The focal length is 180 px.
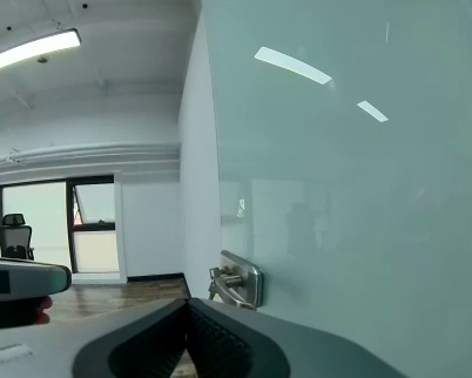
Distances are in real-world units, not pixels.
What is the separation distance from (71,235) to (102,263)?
2.226ft

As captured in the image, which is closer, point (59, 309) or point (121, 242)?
point (59, 309)

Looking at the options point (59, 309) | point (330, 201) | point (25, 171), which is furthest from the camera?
point (25, 171)

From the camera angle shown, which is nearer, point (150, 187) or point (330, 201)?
point (330, 201)

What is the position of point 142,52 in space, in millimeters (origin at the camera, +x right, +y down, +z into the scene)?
(-1058, -1802, 1794)

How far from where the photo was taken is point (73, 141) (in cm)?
182.6

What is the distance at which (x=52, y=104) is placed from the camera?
1.692m

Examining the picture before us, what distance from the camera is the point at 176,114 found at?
97.32 inches

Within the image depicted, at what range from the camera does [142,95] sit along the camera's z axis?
2.298m

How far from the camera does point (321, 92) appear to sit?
0.642 feet

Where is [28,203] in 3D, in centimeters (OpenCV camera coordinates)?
(-327.2, 12.9, 163.0)

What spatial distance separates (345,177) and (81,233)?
10.286 feet

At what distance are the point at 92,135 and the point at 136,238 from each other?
65.25 inches

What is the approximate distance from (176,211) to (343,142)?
8.199 ft

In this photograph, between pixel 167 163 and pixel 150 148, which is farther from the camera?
pixel 167 163

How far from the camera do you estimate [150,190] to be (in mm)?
2337

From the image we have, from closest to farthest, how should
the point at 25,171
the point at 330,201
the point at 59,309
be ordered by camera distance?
the point at 330,201
the point at 59,309
the point at 25,171

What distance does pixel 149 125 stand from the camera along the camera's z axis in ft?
7.542

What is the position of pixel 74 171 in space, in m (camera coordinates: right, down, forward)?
(-2.319, -0.328, 1.926)

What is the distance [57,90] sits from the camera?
171.7 centimetres

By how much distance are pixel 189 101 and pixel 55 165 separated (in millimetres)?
2224

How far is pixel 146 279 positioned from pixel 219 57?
8.961 feet

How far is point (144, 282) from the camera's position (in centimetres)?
213.3
